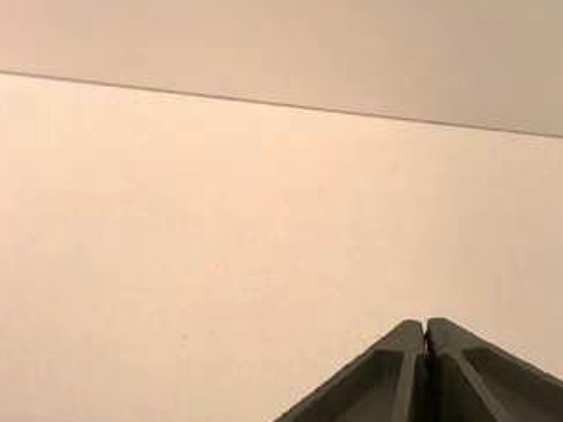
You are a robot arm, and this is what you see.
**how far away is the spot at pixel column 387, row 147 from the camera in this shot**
64.4 cm

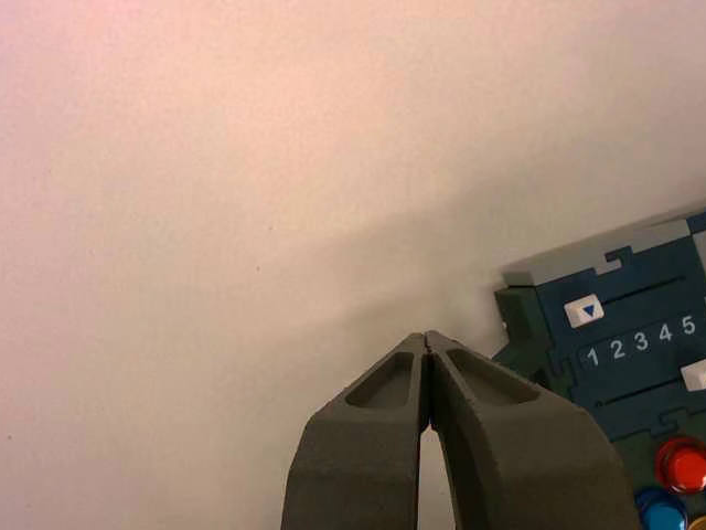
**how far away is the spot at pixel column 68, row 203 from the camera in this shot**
39.2 cm

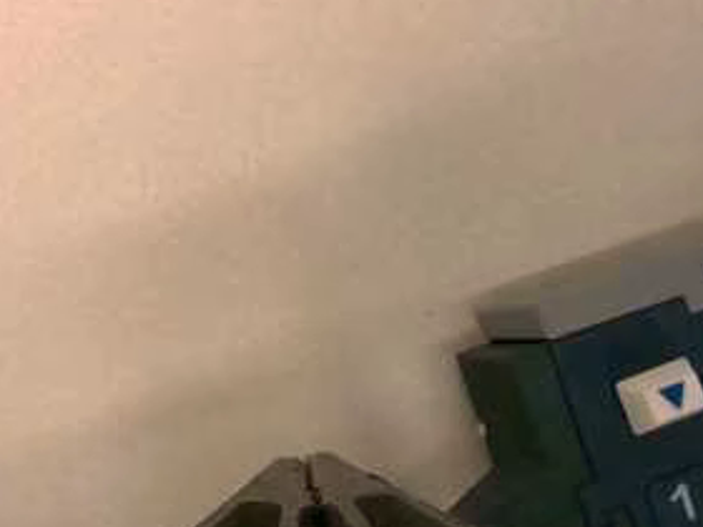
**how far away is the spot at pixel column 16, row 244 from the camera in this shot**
35.4 cm

